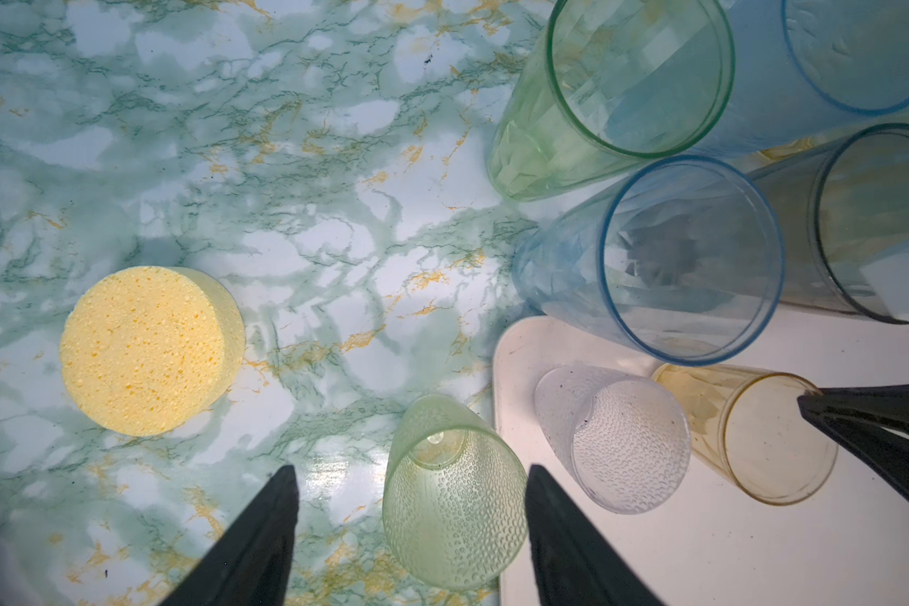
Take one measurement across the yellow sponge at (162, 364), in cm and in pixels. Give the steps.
True size ≈ 10.1 cm
Opposite edges: (107, 276), (194, 415)
Size in pixels = √((194 − 107)² + (415 − 276)²) = 164 px
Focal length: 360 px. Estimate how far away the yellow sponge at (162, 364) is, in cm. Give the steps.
Distance = focal length × true size / size in pixels = 360 × 10.1 / 164 = 22.2 cm
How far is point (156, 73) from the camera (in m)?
0.28
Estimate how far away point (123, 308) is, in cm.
23.6
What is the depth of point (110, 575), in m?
0.26
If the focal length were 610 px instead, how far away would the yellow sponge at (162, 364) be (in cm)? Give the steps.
Distance = focal length × true size / size in pixels = 610 × 10.1 / 164 = 37.6 cm
